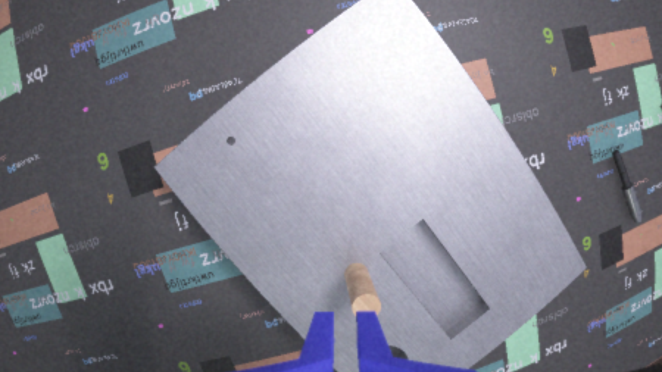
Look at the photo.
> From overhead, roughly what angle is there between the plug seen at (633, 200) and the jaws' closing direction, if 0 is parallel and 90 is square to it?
60°.
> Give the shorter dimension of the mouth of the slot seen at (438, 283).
2.9 cm.
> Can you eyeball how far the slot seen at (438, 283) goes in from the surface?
1.1 cm.
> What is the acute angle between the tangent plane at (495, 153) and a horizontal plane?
0°.
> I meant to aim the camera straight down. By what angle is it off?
9°.
